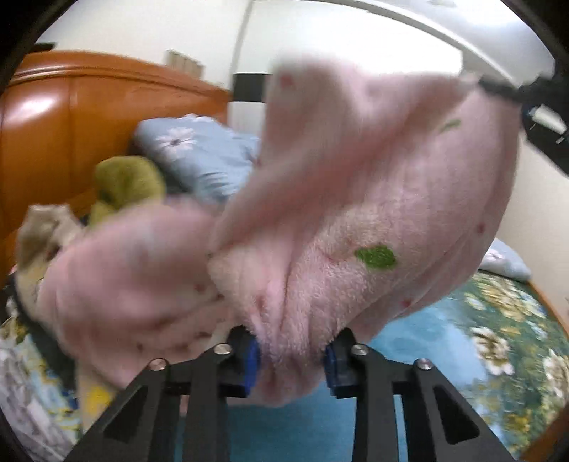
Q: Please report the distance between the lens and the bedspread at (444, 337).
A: 33.0 cm
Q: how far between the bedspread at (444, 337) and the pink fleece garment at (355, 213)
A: 42.5 cm
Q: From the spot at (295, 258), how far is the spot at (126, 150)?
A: 80.5 cm
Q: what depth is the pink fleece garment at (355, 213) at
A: 8.2 cm
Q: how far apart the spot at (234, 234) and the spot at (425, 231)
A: 8.0 cm
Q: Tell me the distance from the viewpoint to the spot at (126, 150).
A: 54.8 cm
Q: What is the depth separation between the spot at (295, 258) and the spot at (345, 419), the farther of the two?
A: 11.2 cm
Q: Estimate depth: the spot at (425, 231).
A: 7.2 cm
